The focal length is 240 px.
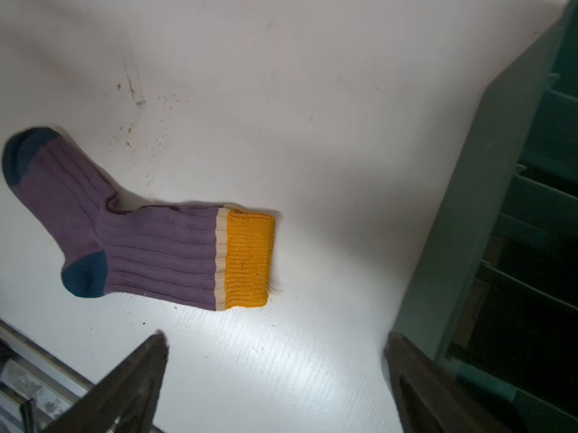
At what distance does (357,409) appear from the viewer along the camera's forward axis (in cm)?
22.5

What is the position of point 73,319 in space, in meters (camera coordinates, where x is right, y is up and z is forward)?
(-0.223, -0.100, 0.240)

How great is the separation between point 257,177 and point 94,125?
0.192 meters

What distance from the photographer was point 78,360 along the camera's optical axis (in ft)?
0.778

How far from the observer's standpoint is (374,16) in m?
0.251

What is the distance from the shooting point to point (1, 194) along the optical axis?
253mm

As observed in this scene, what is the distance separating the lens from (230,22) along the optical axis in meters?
0.256

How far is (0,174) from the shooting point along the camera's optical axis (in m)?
0.254

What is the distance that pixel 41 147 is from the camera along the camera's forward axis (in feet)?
0.770

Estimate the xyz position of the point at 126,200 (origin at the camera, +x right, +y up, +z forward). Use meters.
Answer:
(-0.171, 0.016, 0.246)

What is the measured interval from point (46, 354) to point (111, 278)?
10.7 cm

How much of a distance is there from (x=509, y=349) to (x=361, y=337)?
125 millimetres

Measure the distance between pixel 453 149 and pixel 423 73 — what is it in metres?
0.077

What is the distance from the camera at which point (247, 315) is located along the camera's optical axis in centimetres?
23.4

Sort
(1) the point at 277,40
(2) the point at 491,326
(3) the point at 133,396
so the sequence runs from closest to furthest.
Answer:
(3) the point at 133,396 → (2) the point at 491,326 → (1) the point at 277,40

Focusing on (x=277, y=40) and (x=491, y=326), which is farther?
(x=277, y=40)

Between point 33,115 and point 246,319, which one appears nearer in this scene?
point 246,319

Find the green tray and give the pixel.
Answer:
(464,224)

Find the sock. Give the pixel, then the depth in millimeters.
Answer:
(152,251), 232 millimeters
